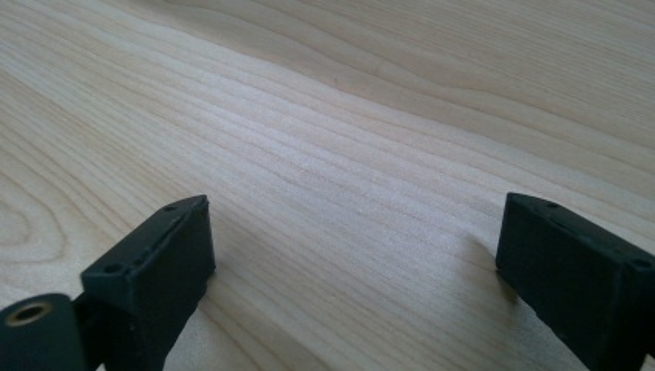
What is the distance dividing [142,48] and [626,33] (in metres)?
0.21

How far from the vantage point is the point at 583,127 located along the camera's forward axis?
125 millimetres

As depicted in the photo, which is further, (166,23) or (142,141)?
(166,23)

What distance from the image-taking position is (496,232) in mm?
105

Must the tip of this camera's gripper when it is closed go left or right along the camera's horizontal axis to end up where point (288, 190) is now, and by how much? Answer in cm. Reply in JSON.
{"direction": "left", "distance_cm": 2.2}

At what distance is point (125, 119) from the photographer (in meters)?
0.12

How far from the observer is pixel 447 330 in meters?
0.09

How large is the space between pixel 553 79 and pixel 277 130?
114mm

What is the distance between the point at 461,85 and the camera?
0.439 ft

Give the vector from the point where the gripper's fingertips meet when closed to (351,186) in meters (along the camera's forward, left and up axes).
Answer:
(0.000, 0.001, 0.008)

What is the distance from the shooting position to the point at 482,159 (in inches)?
4.63

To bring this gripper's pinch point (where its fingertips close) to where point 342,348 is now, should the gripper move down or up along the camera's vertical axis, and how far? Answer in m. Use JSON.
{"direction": "down", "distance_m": 0.035}

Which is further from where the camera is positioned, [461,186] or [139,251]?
[461,186]

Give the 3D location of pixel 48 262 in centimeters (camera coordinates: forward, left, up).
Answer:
(10.0, 8.3, -2.3)

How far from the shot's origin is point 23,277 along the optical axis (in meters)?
0.10

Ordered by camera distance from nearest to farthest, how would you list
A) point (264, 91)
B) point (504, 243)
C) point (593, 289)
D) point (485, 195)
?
1. point (593, 289)
2. point (504, 243)
3. point (485, 195)
4. point (264, 91)

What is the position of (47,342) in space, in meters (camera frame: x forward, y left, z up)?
(0.049, 0.041, -0.023)

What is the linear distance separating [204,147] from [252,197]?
0.03 meters

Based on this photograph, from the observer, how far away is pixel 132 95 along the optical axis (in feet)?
0.43

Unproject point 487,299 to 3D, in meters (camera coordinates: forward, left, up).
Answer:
(0.096, -0.046, -0.032)

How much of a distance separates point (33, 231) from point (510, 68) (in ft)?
0.60

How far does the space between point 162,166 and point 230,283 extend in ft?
0.16

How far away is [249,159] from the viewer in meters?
0.12

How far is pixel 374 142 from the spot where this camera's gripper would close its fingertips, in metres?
0.03

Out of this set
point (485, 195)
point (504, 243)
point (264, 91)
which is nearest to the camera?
point (504, 243)

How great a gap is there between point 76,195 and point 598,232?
14.4cm

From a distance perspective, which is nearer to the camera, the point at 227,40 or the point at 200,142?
the point at 200,142
